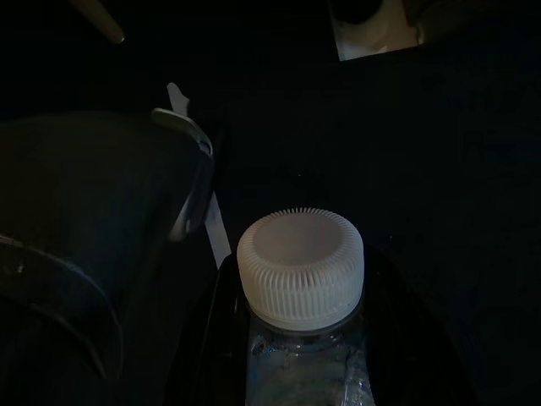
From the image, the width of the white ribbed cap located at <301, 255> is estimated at 3 centimeters.
